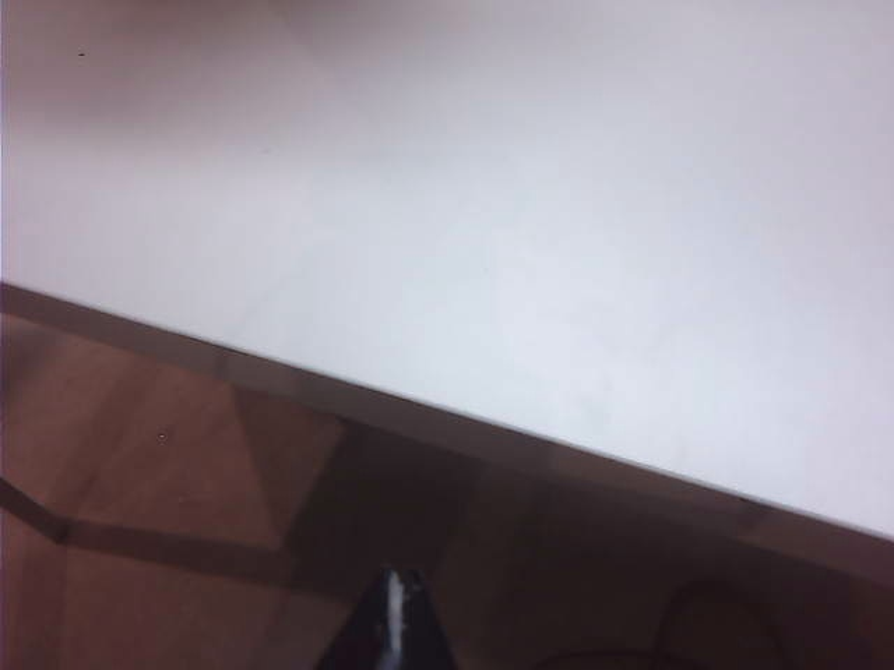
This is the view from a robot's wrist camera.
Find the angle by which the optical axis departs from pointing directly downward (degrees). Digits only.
38
